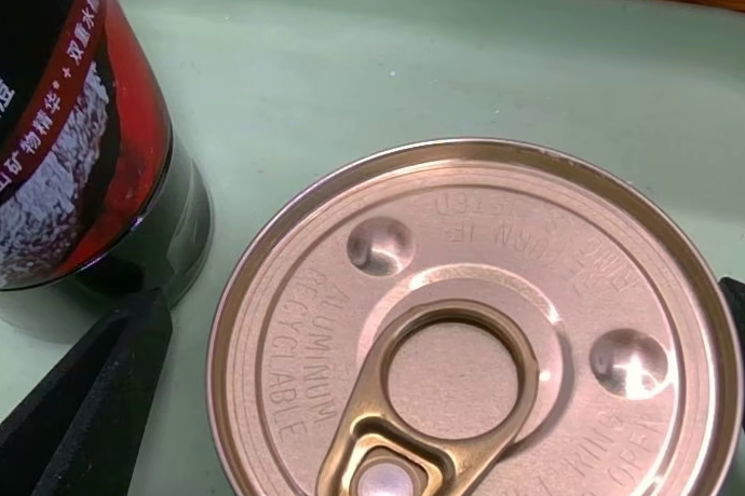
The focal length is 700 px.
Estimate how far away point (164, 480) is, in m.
0.119
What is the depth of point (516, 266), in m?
0.085
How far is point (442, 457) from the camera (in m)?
0.077
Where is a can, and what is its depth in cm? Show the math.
Position in the image: (477, 369)
Opposite edges: (207, 383), (742, 383)
Size in the image = 742 - 207 = 535 px
Real size ≈ 6.2 cm
Depth = focal length * real size / size in the image = 700 * 6.2 / 535 = 8.1 cm
